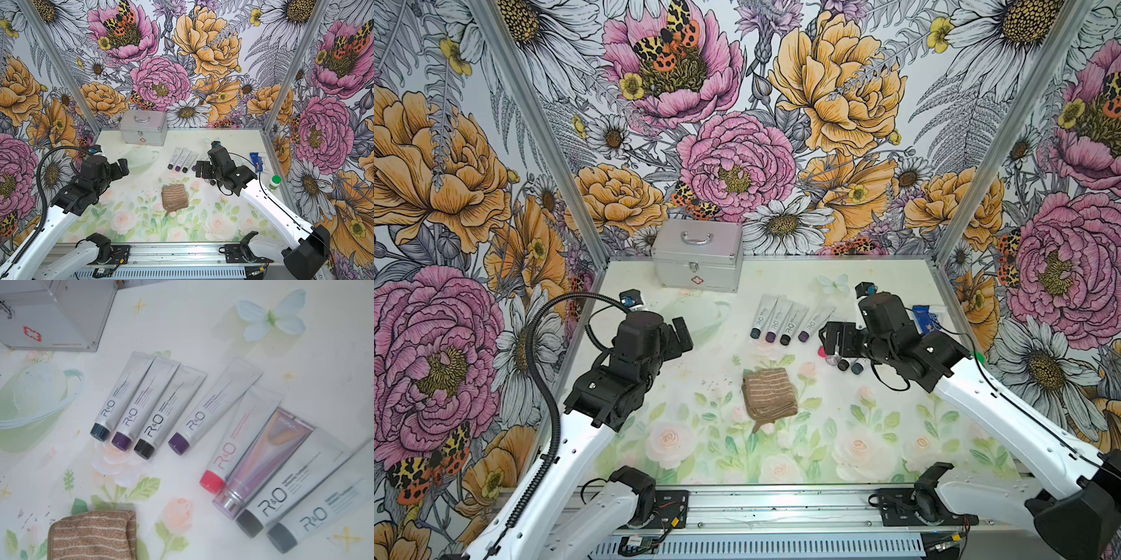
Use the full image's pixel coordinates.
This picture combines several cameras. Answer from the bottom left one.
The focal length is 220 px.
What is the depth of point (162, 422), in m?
0.34
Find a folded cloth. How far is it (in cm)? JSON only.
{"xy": [94, 556], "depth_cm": 29.5}
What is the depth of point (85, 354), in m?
0.45
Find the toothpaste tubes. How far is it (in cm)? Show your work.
Position in the image: (154, 427)
Edges: (137, 454), (194, 369)
Size in the image = √((194 − 137)² + (454 − 369)²) = 102 px
True size ≈ 16.3 cm
Depth = focal length × true size / size in the image = 220 × 16.3 / 102 = 35.2 cm
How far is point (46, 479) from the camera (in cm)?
38.3
